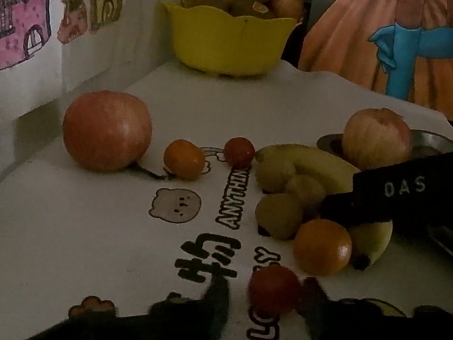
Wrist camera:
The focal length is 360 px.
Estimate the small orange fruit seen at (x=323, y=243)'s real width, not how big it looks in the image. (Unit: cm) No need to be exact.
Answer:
approx. 3 cm
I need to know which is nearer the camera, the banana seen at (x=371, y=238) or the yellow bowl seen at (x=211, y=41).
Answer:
the banana
